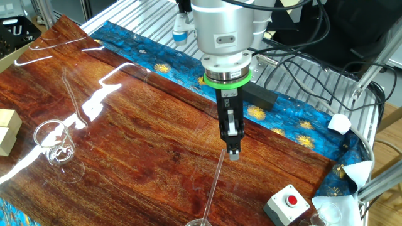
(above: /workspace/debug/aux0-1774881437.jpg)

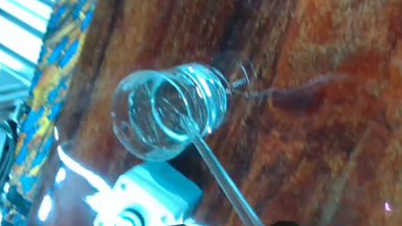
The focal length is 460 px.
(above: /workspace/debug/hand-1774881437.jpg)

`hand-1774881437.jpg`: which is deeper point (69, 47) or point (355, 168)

Point (69, 47)

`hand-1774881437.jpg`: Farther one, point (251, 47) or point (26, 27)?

Point (26, 27)

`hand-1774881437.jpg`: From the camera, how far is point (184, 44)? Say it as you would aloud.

Four hundred eighty-nine millimetres

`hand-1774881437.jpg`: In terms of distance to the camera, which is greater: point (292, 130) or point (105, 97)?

Point (105, 97)

